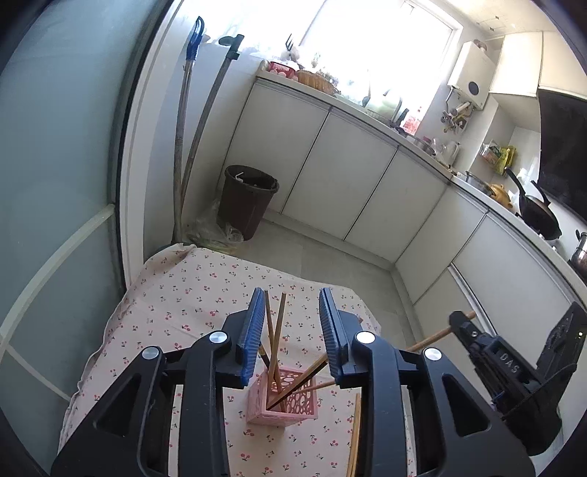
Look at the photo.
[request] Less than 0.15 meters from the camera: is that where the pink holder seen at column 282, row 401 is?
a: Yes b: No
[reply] b
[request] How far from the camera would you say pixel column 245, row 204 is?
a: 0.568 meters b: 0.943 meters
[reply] b
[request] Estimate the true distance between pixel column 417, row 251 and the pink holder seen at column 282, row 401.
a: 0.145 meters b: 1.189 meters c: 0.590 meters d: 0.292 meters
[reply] b
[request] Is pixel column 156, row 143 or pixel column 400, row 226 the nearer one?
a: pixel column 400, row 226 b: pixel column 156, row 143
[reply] b
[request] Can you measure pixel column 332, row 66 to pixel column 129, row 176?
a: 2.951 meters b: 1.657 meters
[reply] b
